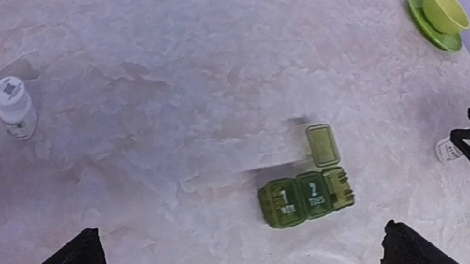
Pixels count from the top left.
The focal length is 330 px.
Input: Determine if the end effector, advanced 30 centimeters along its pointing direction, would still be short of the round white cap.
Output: No.
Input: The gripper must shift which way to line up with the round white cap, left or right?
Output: Left.
